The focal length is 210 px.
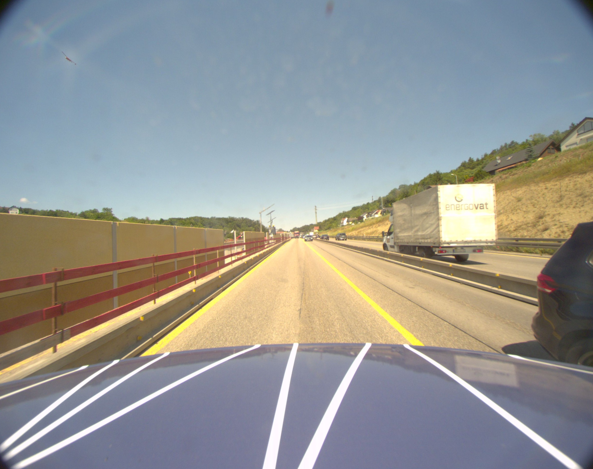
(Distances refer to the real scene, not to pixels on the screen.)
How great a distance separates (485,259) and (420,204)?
807 cm

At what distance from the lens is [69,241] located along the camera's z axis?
26.8 feet

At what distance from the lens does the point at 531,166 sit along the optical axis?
109 feet

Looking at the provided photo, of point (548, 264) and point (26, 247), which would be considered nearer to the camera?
point (548, 264)

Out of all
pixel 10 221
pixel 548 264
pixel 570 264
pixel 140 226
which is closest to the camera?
pixel 548 264

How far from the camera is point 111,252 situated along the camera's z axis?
32.7ft

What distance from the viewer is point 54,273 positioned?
761cm

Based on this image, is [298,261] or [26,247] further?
[298,261]

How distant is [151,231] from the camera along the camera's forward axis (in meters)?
12.8

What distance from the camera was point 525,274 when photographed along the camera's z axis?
2.35 m

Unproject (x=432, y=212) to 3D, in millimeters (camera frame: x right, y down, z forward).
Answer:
(5765, -940, 9148)

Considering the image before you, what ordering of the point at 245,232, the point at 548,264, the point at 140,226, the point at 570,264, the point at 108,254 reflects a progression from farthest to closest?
1. the point at 245,232
2. the point at 140,226
3. the point at 108,254
4. the point at 570,264
5. the point at 548,264

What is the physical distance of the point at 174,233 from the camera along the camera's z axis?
1515 cm

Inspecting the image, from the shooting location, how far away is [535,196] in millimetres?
20039

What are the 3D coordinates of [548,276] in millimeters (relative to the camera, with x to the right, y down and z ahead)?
(2615, 430, 2226)

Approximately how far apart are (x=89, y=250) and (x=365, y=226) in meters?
63.5

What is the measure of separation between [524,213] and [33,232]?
30.9 metres

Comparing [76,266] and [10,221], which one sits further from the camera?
[76,266]

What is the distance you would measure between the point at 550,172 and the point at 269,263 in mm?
29757

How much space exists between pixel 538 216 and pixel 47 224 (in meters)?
29.4

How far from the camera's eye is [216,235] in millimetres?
22841

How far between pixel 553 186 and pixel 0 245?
114 ft

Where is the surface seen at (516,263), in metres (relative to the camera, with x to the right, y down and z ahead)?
(2.40, 0.31, 2.34)
